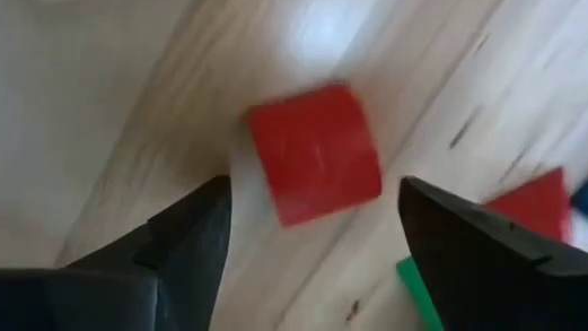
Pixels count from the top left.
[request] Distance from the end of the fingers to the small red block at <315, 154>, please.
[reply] I'd put it at 1.6 cm.
